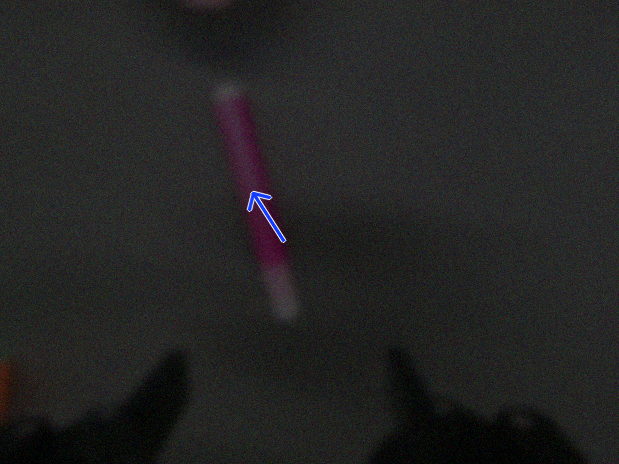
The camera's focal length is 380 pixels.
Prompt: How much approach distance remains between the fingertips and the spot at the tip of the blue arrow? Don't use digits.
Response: forty-two millimetres

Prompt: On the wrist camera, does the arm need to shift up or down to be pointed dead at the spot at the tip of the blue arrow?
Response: up

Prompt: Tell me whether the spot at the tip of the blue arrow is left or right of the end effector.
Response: left

